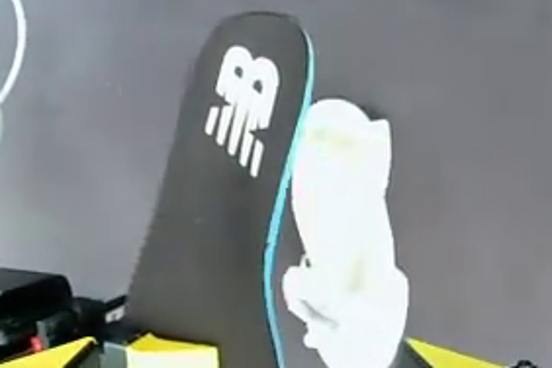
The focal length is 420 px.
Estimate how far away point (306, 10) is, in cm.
44.4
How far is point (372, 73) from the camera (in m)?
0.422
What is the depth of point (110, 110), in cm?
55.2
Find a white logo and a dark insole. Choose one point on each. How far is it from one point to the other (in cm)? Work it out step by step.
White logo: at (247, 81), depth ≈ 18.2 cm
Dark insole: at (200, 288), depth ≈ 17.8 cm
Gap across the image ≈ 9.5 cm
Depth gap = 18.2 - 17.8 = 0.4 cm
Total distance = sqrt(gap across the image^2 + depth gap^2) = sqrt(9.5^2 + 0.4^2) = 9.5 cm
